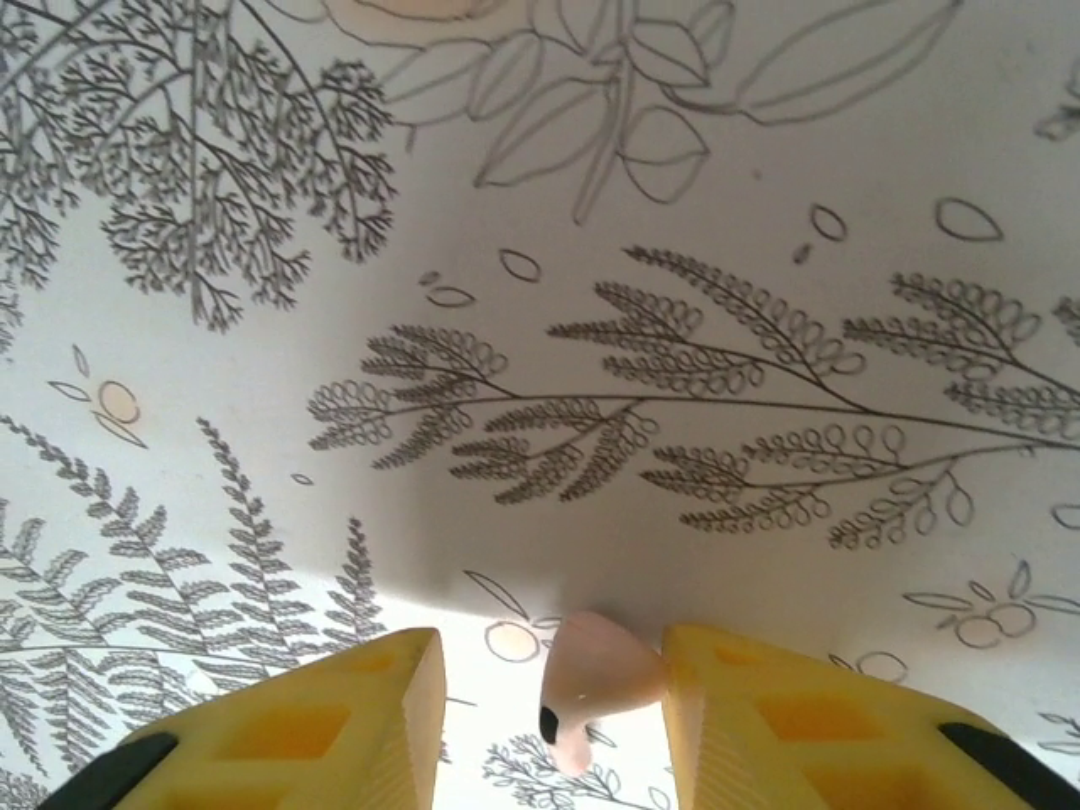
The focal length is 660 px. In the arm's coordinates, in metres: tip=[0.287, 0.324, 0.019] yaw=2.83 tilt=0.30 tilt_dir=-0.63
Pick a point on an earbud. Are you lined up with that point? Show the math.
Earbud: pixel (599, 677)
Going straight down, the gripper lands at: (553, 655)
Gap right in the image ≈ 0.008 m
Gap up in the image ≈ -0.001 m
Image right, in the arm's axes = (cos(yaw), sin(yaw)) = (cos(2.83), sin(2.83)) = (-0.952, 0.307)
Image up, in the arm's axes = (-sin(yaw), cos(yaw)) = (-0.307, -0.952)
Move = gap right · image right + gap up · image up = 0.008 · (-0.952, 0.307) + (-0.001) · (-0.307, -0.952) = (-0.007, 0.003) m
Target = tip + move = (0.287, 0.324) + (-0.007, 0.003) = (0.280, 0.327) m
Length of the move = √((-0.007)² + 0.003²) = 0.008 m
Lined up (within 0.02 m)? 0.008 < 0.02, so yes
